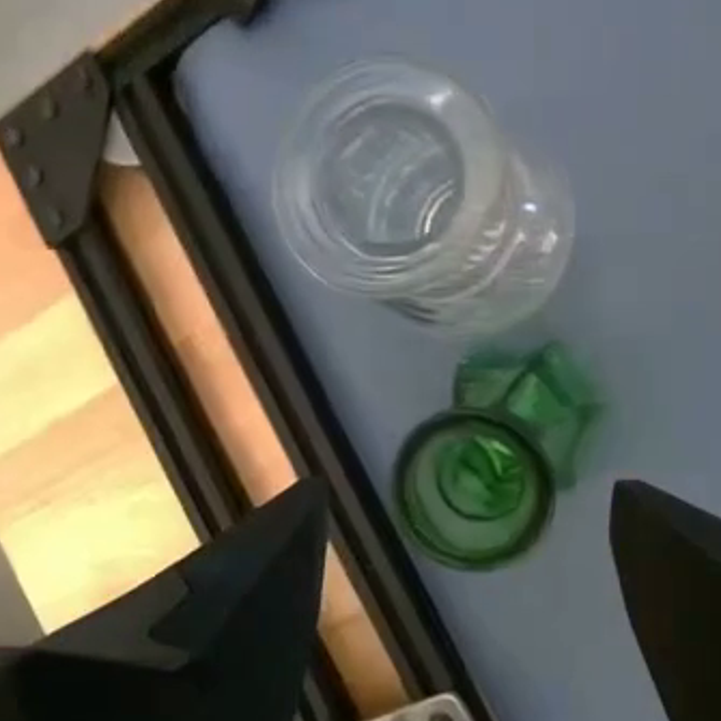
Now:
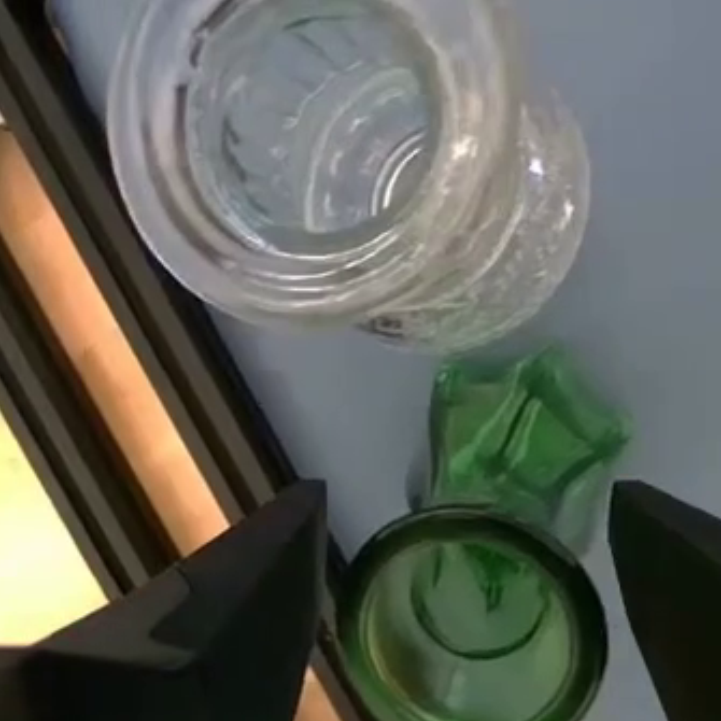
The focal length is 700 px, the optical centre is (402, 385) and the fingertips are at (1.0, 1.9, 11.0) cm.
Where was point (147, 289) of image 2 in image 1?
[242, 292]
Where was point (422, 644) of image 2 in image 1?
[441, 507]
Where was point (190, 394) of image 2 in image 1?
[270, 371]
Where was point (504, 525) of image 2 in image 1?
[505, 426]
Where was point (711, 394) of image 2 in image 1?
[671, 381]
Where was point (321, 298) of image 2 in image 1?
[379, 281]
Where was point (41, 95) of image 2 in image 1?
[170, 145]
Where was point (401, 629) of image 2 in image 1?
[428, 499]
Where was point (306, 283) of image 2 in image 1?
[370, 272]
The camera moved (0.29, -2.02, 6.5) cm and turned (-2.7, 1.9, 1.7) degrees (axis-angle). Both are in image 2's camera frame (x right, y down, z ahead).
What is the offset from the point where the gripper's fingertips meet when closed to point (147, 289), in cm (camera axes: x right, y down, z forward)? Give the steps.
In image 1: (242, 292)
Lens distortion: small
With the camera's turn undone = (242, 292) rotated by (2.7, -1.9, -1.7) degrees = (213, 263)
Parallax in x = 213 - 147 = 66 px
Pixels from centre = 213 - 402 = -189 px
Depth = (focal length × move right - pixels from centre × move ahead) / parallax = (700 × 0.29 - (-189) × 6.5) / 66 = (203 - (-1228.5)) / 66 = 1431.5 / 66 = 21.7 cm
Right of the camera = (x - centre x) × depth / focal length = (147 - 402) × 21.7 / 700 = -7.9 cm
Down from the camera = (y - centre y) × depth / focal length = (289 - 385) × 21.7 / 700 = -3.0 cm
Offset = (right, down, depth) - fingertips = (-7.9, -3.0, 21.7) - (1.0, 1.9, 11.0) = (-8.9, -4.9, 10.7) cm
Would closing now pinch that exact spot? no
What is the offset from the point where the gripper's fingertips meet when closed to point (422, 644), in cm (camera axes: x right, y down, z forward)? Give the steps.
In image 1: (441, 507)
Lens distortion: small
With the camera's turn undone = (441, 507) rotated by (2.7, -1.9, -1.7) degrees = (421, 472)
Parallax in y = 472 - 644 = -172 px
Pixels from centre = 472 - 385 = 87 px
Depth = (focal length × move down - pixels from centre × move ahead) / parallax = (700 × (-2.02) - 87 × 6.5) / (-172) = (-1414 - 565.5) / (-172) = -1979.5 / (-172) = 11.5 cm
Right of the camera = (x - centre x) × depth / focal length = (422 - 402) × 11.5 / 700 = 0.3 cm
Down from the camera = (y - centre y) × depth / focal length = (644 - 385) × 11.5 / 700 = 4.3 cm
Offset = (right, down, depth) - fingertips = (0.3, 4.3, 11.5) - (1.0, 1.9, 11.0) = (-0.7, 2.4, 0.5) cm
Would closing now pinch that exact spot? no
